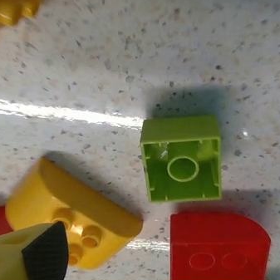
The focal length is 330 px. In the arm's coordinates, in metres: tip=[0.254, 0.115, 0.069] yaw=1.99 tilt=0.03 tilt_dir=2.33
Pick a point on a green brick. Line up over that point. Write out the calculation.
Green brick: at (180, 158)
Spot straight below the gripper: (179, 155)
Offset right in the image ≈ 0.001 m
Offset up in the image ≈ -0.001 m
Image right, in the arm's axes = (cos(yaw), sin(yaw)) = (cos(1.99), sin(1.99)) = (-0.407, 0.913)
Image up, in the arm's axes = (-sin(yaw), cos(yaw)) = (-0.913, -0.407)
Move = offset right × image right + offset up × image up = 0.001 × (-0.407, 0.913) + (-0.001) × (-0.913, -0.407) = (0.001, 0.001) m
New position = tip + move = (0.254, 0.115) + (0.001, 0.001) = (0.255, 0.116) m
Length of the move = √(0.001² + 0.001²) = 0.001 m
Already lined up (within 0.02 m)? 0.001 < 0.02, so yes
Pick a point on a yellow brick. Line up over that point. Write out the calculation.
Yellow brick: at (73, 214)
Spot straight below the gripper: (179, 155)
Offset right in the image ≈ -0.048 m
Offset up in the image ≈ -0.032 m
Image right, in the arm's axes = (cos(yaw), sin(yaw)) = (cos(1.99), sin(1.99)) = (-0.407, 0.913)
Image up, in the arm's axes = (-sin(yaw), cos(yaw)) = (-0.913, -0.407)
Move = offset right × image right + offset up × image up = -0.048 × (-0.407, 0.913) + (-0.032) × (-0.913, -0.407) = (0.049, -0.031) m
New position = tip + move = (0.254, 0.115) + (0.049, -0.031) = (0.303, 0.084) m
Length of the move = √(0.049² + (-0.031)²) = 0.058 m
Already lined up (within 0.02 m)? 0.058 ≥ 0.02, so no
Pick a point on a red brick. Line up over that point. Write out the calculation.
Red brick: at (220, 247)
Spot straight below the gripper: (179, 155)
Offset right in the image ≈ 0.019 m
Offset up in the image ≈ -0.052 m
Image right, in the arm's axes = (cos(yaw), sin(yaw)) = (cos(1.99), sin(1.99)) = (-0.407, 0.913)
Image up, in the arm's axes = (-sin(yaw), cos(yaw)) = (-0.913, -0.407)
Move = offset right × image right + offset up × image up = 0.019 × (-0.407, 0.913) + (-0.052) × (-0.913, -0.407) = (0.040, 0.039) m
New position = tip + move = (0.254, 0.115) + (0.040, 0.039) = (0.294, 0.154) m
Length of the move = √(0.040² + 0.039²) = 0.056 m
Already lined up (within 0.02 m)? 0.056 ≥ 0.02, so no
